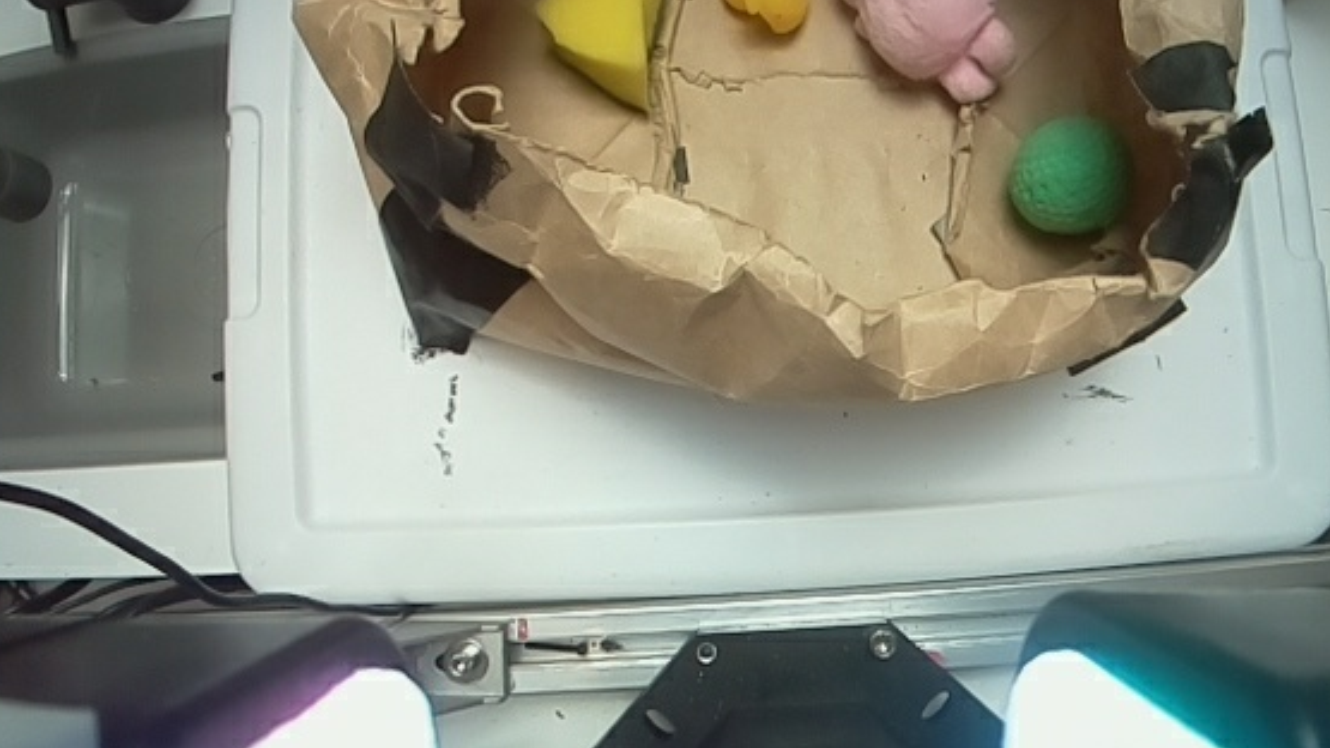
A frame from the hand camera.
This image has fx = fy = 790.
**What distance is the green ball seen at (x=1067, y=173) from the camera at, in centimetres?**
Around 26.3 cm.

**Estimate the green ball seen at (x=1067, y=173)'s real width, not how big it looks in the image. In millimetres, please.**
Somewhere near 40 mm.

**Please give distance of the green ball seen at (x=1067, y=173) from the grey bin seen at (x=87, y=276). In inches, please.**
Somewhere around 15.0 in.

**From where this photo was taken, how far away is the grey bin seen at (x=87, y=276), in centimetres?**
Estimated at 31.0 cm.

